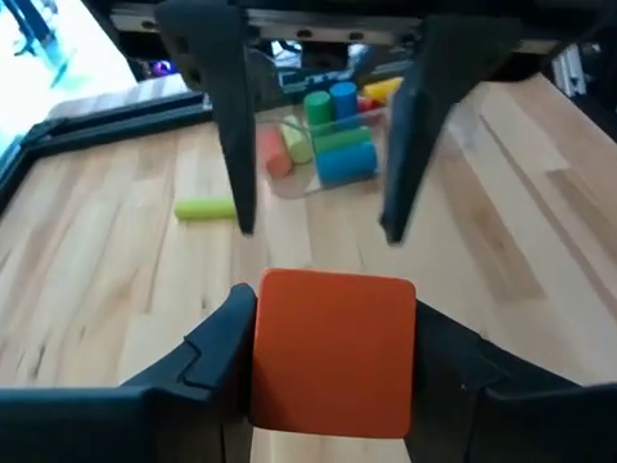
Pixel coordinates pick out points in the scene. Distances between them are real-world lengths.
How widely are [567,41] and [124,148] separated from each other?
572 mm

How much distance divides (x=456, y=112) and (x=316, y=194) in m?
0.210

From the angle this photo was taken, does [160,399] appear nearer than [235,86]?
Yes

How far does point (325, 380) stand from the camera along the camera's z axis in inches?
3.11

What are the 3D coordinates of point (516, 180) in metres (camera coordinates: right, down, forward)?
(0.204, -0.050, 0.426)

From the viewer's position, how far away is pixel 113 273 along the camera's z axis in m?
0.422

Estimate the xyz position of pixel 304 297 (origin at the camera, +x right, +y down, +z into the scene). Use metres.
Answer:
(-0.001, 0.013, 0.081)

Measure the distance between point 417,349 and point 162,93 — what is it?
0.705 m

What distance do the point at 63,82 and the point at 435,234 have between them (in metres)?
3.498

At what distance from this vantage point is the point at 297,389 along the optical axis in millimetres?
79

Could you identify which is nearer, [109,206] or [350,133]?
[350,133]

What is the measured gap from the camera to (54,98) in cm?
291.2

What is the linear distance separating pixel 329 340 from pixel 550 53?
0.507 feet

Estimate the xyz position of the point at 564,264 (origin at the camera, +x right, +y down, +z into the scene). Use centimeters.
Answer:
(20.7, 2.7, 35.1)

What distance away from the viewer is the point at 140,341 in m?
0.360

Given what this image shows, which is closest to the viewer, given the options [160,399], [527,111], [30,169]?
[160,399]

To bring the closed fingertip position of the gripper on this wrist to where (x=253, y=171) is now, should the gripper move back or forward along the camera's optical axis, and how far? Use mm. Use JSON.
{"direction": "forward", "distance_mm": 38}

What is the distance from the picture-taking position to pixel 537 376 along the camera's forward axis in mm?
64

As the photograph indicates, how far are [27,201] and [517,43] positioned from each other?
604 mm

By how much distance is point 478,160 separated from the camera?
45.4 centimetres

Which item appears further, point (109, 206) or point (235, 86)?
point (109, 206)

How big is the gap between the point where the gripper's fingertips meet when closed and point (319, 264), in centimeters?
28.0

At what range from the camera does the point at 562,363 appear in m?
0.297

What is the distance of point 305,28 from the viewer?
0.521ft

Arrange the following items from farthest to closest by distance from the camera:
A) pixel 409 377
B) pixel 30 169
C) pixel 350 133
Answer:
pixel 30 169, pixel 350 133, pixel 409 377

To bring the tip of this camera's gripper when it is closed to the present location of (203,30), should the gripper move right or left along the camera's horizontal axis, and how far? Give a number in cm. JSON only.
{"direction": "left", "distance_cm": 3.7}

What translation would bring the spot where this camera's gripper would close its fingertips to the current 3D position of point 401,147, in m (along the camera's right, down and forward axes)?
(0.031, -0.050, 0.039)
